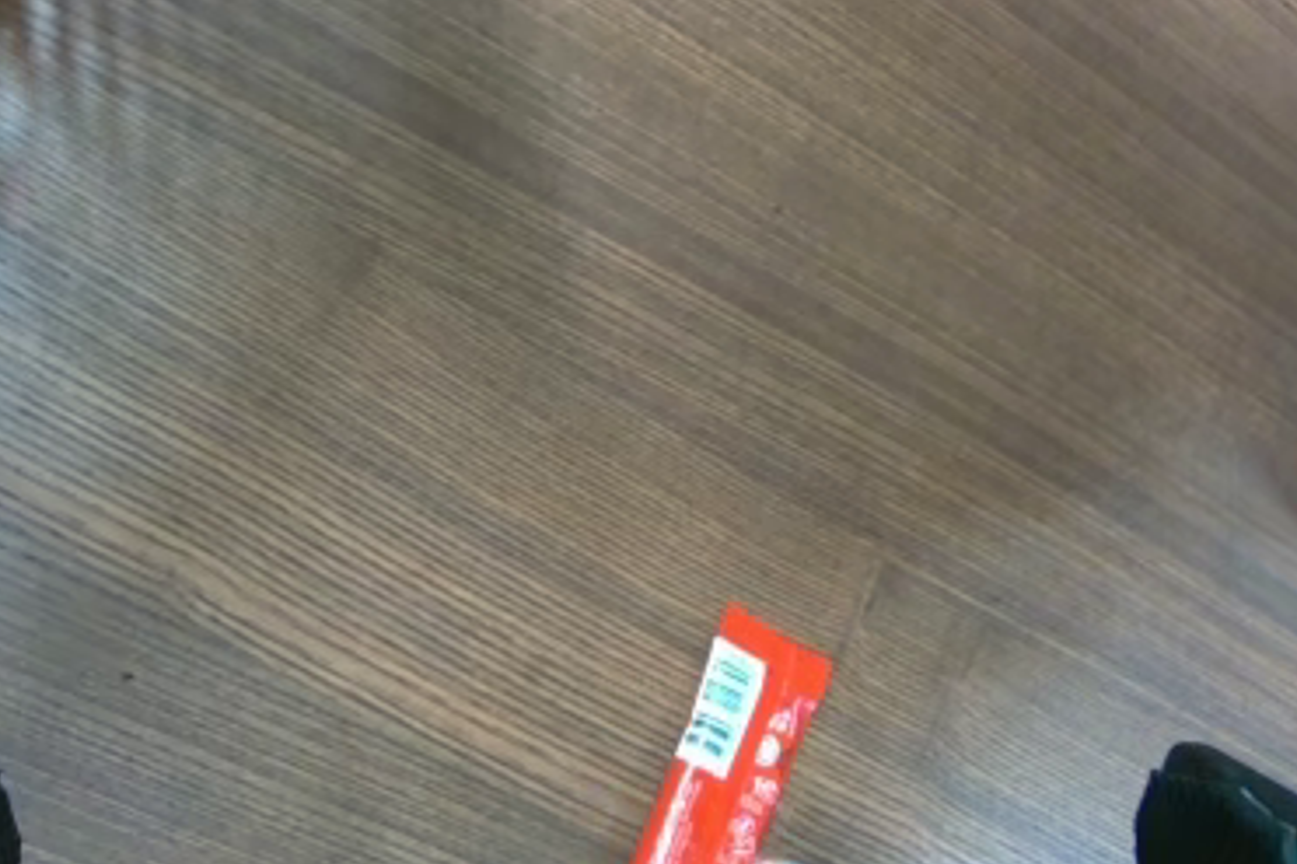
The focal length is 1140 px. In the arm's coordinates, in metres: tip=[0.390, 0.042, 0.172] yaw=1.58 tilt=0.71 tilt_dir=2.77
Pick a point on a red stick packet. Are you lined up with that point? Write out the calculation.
Red stick packet: at (763, 687)
Spot straight below the gripper: (338, 691)
Gap right in the picture ≈ 0.111 m
Gap up in the picture ≈ 0.001 m
Picture right, in the arm's axes = (cos(yaw), sin(yaw)) = (cos(1.58), sin(1.58)) = (-0.009, 1.000)
Picture up, in the arm's axes = (-sin(yaw), cos(yaw)) = (-1.000, -0.009)
Move = gap right × picture right + gap up × picture up = 0.111 × (-0.009, 1.000) + 0.001 × (-1.000, -0.009) = (-0.002, 0.111) m
Goal = tip + move = (0.390, 0.042) + (-0.002, 0.111) = (0.388, 0.153) m
Distance to move = √((-0.002)² + 0.111²) = 0.111 m
Lined up (within 0.02 m)? 0.111 ≥ 0.02, so no
